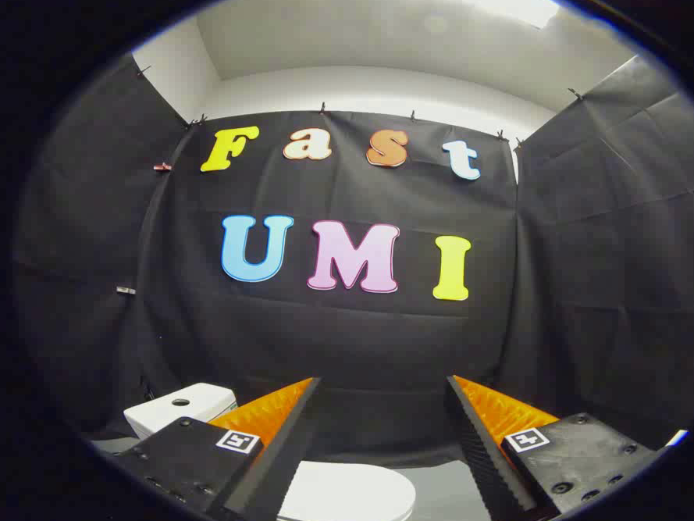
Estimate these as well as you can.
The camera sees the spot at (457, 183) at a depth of 1075 mm.
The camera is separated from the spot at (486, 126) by 1191 mm.
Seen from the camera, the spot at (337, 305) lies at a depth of 975 mm.
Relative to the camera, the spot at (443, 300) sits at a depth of 970 mm.
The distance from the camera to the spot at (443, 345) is 938 mm.
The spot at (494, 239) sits 1006 mm from the camera.
